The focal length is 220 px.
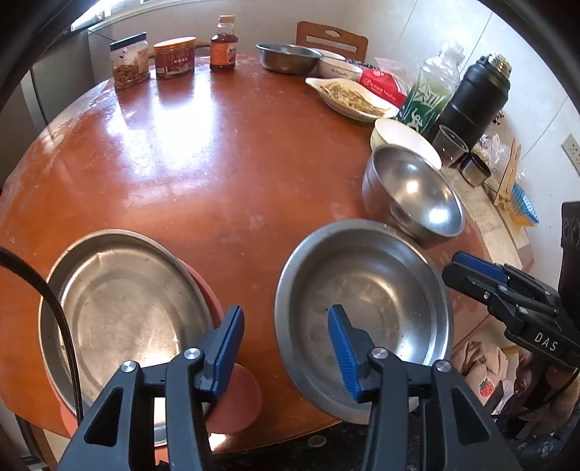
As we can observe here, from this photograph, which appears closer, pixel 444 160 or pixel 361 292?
pixel 361 292

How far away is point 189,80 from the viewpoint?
0.336 metres

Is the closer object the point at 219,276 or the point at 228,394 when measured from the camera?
the point at 228,394

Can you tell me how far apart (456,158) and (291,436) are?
449mm

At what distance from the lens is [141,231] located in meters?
0.173

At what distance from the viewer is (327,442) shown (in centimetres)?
21.5

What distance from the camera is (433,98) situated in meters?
0.230

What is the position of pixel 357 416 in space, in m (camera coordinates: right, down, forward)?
(0.040, 0.094, 0.099)

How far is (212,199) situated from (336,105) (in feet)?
0.917

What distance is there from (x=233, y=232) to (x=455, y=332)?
0.849 ft

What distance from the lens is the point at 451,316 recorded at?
0.143 metres

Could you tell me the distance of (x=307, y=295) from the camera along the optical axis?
16.6cm

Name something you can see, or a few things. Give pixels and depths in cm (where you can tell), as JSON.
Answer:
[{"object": "white bowl", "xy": [339, 69], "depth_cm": 35.9}, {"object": "cream bowl", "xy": [398, 136], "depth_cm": 28.7}, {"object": "sauce bottle", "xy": [224, 45]}, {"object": "deeper steel bowl", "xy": [416, 191], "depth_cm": 20.8}, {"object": "steel plate", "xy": [123, 315], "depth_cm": 11.4}, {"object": "shallow steel bowl", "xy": [362, 315], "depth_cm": 17.7}]

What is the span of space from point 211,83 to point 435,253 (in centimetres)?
49.3

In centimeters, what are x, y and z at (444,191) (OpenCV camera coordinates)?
(17.4, -6.9, 19.6)

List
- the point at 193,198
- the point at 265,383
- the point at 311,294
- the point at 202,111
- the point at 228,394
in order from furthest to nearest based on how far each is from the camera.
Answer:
the point at 202,111 → the point at 193,198 → the point at 311,294 → the point at 265,383 → the point at 228,394

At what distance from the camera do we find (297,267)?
0.138 m

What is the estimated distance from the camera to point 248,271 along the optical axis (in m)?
0.177
